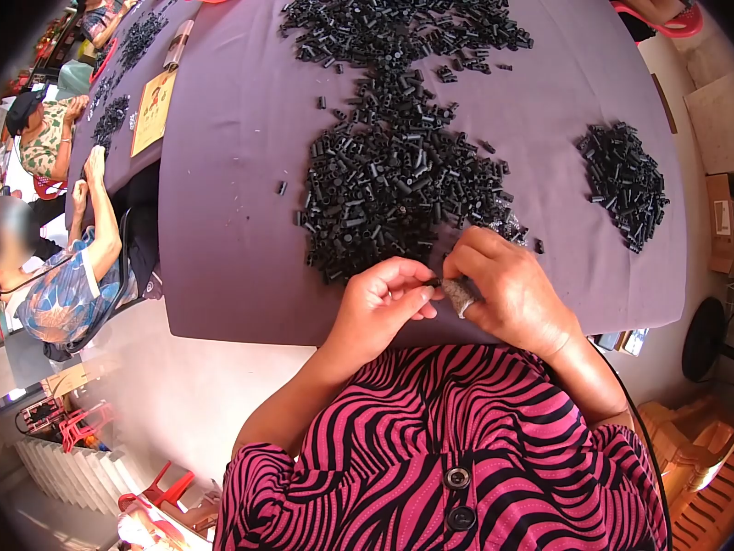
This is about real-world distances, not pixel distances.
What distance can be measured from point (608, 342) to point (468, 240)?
714mm

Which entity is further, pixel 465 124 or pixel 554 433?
pixel 465 124

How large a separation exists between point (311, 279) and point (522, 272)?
24.6 cm

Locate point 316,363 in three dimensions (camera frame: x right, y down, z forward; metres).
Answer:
(-0.052, 0.089, 0.276)

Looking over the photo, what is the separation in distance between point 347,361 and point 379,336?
0.130 feet

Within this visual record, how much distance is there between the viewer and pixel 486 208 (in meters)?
0.290

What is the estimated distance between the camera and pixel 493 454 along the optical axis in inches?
6.75

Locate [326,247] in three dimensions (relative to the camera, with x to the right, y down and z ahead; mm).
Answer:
(-47, -33, 326)

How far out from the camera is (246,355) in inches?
40.99

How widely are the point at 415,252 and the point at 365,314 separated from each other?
4.04 inches

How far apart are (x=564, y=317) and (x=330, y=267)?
0.260 metres

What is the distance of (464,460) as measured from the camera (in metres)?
0.173

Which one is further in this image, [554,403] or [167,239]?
[167,239]

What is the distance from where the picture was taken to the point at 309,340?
36.4 cm

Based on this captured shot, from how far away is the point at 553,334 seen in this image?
20.1 cm

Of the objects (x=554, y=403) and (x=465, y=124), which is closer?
(x=554, y=403)

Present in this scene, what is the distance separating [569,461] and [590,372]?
0.107 m

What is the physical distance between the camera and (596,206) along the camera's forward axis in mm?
265

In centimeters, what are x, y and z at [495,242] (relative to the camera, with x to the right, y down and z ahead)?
(10.9, -2.9, 22.0)

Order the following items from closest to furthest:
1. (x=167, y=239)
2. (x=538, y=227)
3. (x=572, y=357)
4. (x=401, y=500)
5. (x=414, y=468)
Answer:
(x=401, y=500) < (x=414, y=468) < (x=572, y=357) < (x=538, y=227) < (x=167, y=239)

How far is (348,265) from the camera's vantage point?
1.062 feet

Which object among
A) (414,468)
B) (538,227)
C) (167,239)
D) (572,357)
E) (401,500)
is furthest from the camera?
(167,239)

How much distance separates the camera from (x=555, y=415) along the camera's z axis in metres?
0.176
